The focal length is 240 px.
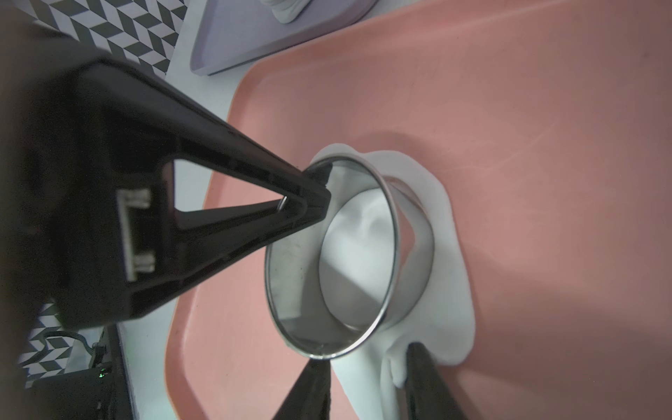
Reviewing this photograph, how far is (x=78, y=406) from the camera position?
0.266 metres

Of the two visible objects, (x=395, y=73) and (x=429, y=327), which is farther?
(x=395, y=73)

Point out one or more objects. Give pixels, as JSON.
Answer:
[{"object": "metal ring cutter", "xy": [418, 232]}]

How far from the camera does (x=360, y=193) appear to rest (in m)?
0.117

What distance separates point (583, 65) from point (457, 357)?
0.342 feet

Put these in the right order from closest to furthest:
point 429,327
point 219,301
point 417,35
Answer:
1. point 429,327
2. point 417,35
3. point 219,301

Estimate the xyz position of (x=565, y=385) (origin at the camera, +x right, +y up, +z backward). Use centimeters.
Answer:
(6.5, -4.7, -7.0)

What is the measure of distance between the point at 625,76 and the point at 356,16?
0.134 metres

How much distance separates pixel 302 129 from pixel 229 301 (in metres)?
0.130

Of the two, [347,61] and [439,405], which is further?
[347,61]

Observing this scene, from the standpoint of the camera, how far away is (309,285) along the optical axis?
11.9cm

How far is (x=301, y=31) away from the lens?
6.83 inches

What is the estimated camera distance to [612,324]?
6.6 cm

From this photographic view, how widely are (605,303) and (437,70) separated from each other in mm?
103

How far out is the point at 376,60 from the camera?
133 millimetres

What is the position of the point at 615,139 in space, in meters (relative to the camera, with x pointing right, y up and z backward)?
(0.082, 0.023, -0.072)

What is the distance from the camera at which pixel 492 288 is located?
0.275 ft

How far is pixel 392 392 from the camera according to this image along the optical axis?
0.307 feet
